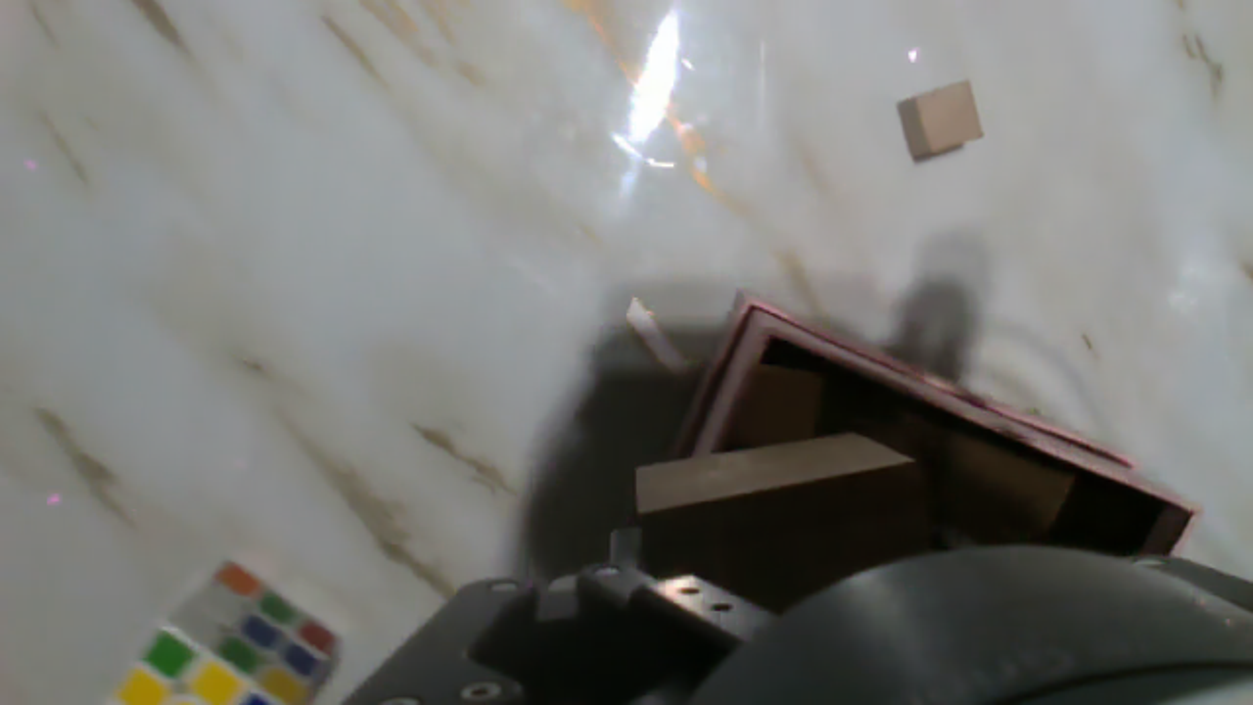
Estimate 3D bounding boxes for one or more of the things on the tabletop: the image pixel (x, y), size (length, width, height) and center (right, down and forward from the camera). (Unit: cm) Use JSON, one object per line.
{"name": "small wooden cube", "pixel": [936, 122], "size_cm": [2.2, 2.1, 2.2], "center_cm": [11.0, -8.1, 31.3]}

